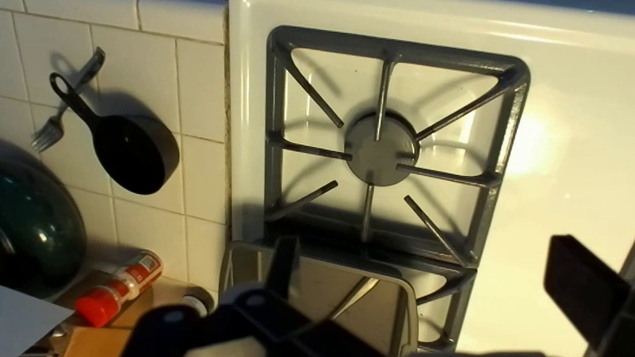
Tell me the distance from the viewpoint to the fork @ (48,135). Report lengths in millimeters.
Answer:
628
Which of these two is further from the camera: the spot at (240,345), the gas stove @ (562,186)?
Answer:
gas stove @ (562,186)
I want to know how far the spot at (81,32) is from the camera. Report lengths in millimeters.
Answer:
561
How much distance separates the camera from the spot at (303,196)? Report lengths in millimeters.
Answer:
567
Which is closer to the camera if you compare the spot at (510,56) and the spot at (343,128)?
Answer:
spot at (510,56)
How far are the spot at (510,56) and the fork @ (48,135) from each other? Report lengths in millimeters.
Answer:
574
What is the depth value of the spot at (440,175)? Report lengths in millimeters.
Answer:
482
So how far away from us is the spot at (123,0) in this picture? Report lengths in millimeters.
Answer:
529
